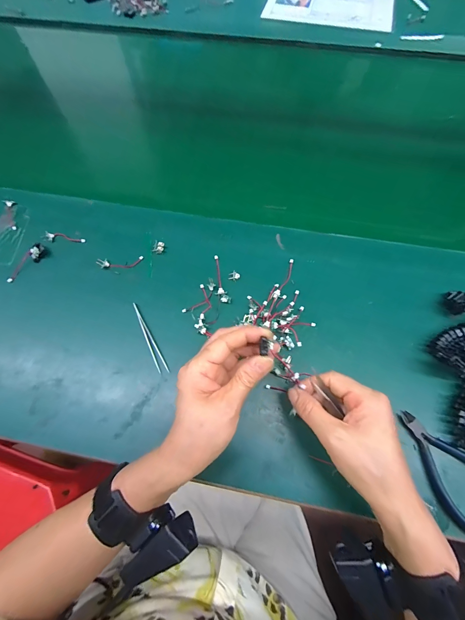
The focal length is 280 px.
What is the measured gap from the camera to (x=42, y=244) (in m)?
0.413

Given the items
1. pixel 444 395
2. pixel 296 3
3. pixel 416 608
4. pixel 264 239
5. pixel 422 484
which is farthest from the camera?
pixel 296 3

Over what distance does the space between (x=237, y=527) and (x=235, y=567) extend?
4.88 inches

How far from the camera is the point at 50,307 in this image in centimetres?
37.7

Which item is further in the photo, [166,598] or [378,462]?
[166,598]

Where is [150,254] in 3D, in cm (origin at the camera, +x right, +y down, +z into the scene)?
(-11.9, -8.1, 40.9)

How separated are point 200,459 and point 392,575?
0.179 m

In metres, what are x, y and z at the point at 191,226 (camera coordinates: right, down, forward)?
(-0.061, -0.126, 0.425)

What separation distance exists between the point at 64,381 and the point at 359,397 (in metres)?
0.333

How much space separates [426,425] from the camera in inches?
12.40

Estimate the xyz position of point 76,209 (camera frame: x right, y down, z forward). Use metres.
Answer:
(-0.244, -0.157, 0.441)

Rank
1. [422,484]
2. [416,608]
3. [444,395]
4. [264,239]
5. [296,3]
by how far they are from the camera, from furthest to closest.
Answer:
1. [296,3]
2. [264,239]
3. [444,395]
4. [422,484]
5. [416,608]

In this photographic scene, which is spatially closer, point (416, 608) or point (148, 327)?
point (416, 608)

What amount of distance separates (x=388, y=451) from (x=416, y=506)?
0.137ft

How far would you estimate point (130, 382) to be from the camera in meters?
0.340

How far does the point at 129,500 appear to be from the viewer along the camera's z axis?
24.1 cm

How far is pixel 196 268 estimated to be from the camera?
1.299 feet

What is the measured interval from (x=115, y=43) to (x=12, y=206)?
1.687m

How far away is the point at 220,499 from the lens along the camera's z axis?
1.392ft

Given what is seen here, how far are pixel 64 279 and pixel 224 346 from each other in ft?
0.902

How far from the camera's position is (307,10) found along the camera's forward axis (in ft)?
2.417

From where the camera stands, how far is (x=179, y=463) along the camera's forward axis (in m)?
0.233
